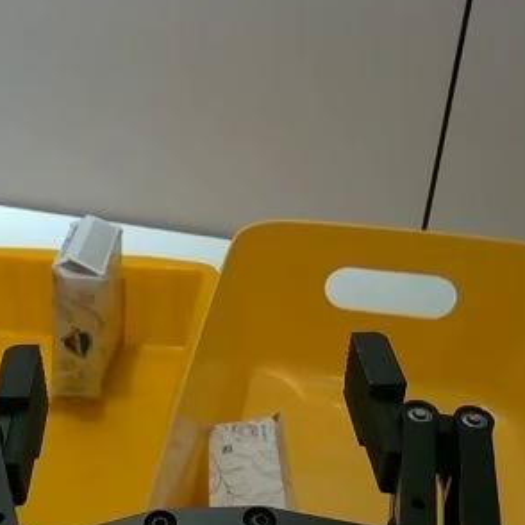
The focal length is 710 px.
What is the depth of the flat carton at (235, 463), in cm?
34.5
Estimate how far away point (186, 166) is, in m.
0.66
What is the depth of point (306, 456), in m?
0.44
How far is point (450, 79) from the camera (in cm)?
54.1
